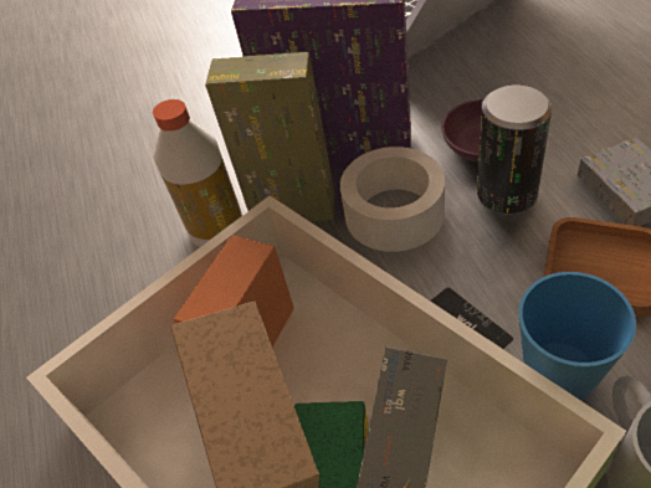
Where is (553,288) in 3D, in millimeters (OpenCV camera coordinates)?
(189, 37, 517)

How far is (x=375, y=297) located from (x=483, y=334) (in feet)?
0.354

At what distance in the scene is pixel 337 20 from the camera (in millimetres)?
618

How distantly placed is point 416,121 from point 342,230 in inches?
7.78

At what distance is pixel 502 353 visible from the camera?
19.01 inches

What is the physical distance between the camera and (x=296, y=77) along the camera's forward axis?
57.3 cm

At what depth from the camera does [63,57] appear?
997 mm

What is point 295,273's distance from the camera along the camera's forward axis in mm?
660

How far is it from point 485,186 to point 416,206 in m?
0.084

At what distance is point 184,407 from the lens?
1.889 ft

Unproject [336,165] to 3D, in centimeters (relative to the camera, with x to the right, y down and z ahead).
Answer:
(1.3, -9.1, 75.6)

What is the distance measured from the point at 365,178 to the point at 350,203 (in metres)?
0.056

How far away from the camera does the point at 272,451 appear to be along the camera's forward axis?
407 mm

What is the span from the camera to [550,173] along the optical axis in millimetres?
708
